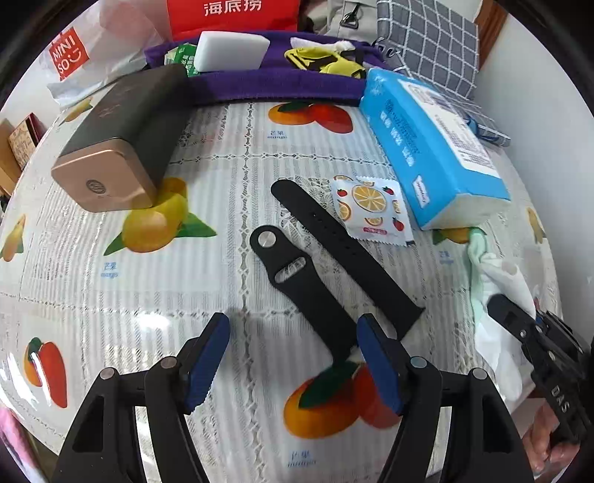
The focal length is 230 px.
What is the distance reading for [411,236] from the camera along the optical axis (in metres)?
0.154

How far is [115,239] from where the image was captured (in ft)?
0.426

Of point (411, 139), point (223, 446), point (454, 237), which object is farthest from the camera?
point (454, 237)

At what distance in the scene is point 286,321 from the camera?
126mm

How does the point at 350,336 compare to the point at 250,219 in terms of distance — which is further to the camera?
the point at 250,219

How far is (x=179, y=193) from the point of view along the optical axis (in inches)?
5.84

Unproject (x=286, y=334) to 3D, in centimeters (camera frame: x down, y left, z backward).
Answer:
(4.3, 0.4, -12.4)

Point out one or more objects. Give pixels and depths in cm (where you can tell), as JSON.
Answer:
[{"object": "purple cloth bag", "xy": [278, 86], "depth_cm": 17.6}, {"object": "tissue pack", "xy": [427, 149], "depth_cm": 12.5}, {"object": "white sponge", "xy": [230, 50]}, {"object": "fruit-print sachet", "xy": [371, 208], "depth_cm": 15.3}]

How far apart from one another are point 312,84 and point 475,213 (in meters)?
0.191

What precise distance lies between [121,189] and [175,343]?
0.351 feet

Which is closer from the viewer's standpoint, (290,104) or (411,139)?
(411,139)

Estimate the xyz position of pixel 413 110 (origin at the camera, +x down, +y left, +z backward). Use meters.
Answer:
(-0.113, -0.092, -0.131)

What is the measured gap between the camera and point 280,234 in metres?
0.142

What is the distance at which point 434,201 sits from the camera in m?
0.131

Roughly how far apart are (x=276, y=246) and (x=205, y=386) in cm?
8.8

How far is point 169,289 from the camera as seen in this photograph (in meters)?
0.124

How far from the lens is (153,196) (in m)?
0.138

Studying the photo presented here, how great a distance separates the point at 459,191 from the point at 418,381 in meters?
0.112
